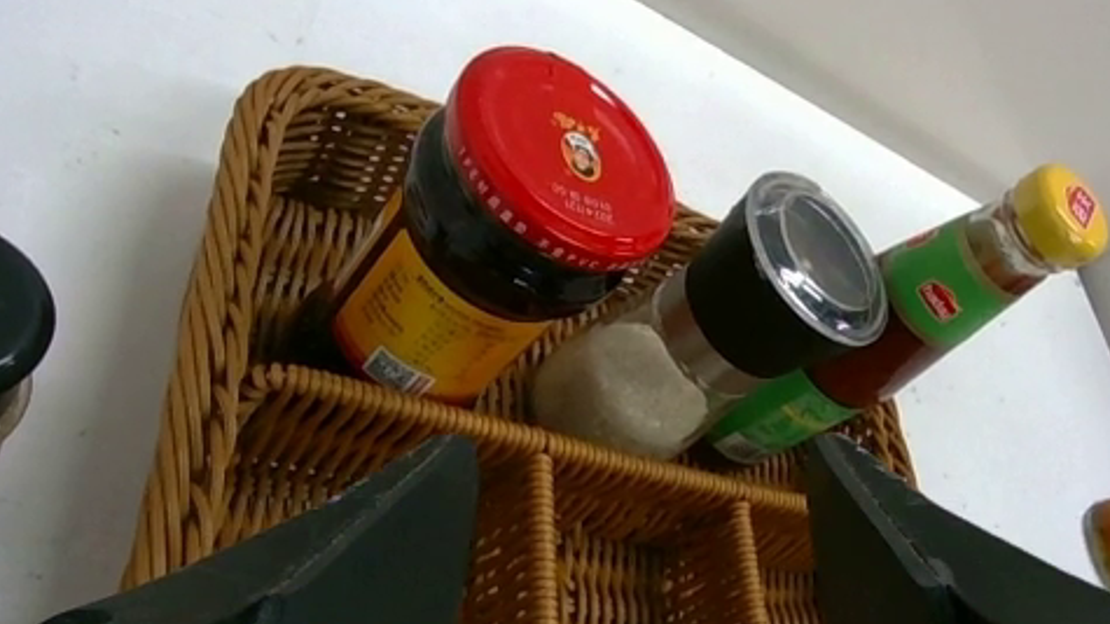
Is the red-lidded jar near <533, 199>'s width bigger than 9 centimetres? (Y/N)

N.

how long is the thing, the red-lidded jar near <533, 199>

Probably 10.4 centimetres.

